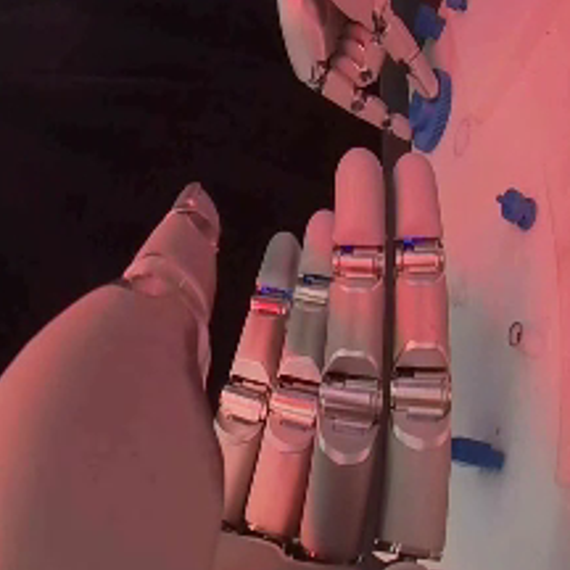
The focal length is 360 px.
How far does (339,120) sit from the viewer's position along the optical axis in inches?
31.75

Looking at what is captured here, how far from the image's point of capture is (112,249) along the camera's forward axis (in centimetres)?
64.1

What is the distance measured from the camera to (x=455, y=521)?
19.3 centimetres

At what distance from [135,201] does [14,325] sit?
0.32 m

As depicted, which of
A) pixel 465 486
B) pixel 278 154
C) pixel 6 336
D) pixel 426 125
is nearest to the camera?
pixel 465 486

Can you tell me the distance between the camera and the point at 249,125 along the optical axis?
76.0cm

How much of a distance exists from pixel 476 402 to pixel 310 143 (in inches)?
25.50

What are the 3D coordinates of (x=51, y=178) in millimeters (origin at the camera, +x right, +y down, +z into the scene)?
(-486, -197, 647)

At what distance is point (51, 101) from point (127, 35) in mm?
235

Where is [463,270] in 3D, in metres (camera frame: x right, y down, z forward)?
(0.126, -0.010, 0.246)

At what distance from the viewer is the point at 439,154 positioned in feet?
1.01

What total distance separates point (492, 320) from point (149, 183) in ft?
2.13

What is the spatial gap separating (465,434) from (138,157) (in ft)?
2.30

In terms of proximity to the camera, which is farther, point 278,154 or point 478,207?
point 278,154

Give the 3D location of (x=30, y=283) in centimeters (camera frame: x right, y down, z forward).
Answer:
(-49.9, -1.0, 59.0)

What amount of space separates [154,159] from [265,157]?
0.23m

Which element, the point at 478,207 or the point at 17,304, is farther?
the point at 17,304

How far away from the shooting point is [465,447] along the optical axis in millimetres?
173

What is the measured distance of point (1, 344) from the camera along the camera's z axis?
55.0 cm

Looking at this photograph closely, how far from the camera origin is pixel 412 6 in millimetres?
387

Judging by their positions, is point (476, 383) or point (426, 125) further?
point (426, 125)

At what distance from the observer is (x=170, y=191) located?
0.69m

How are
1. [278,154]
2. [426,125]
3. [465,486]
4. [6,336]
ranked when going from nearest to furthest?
1. [465,486]
2. [426,125]
3. [6,336]
4. [278,154]
